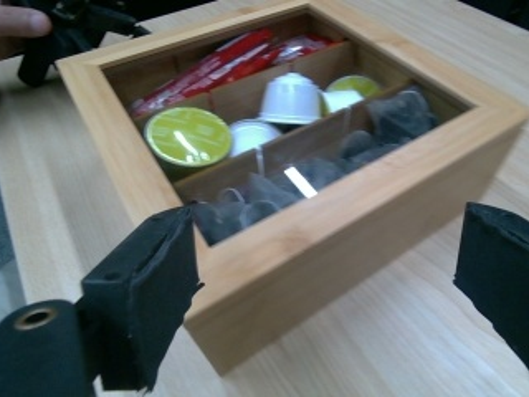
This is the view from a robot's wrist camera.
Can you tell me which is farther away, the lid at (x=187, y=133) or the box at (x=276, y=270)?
The lid, it's more distant.

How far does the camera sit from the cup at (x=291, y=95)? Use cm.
Maybe 25.5 cm.

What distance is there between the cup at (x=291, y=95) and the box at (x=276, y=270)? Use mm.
Estimated: 144 mm.

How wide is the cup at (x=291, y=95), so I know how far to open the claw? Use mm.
That'd be about 41 mm.

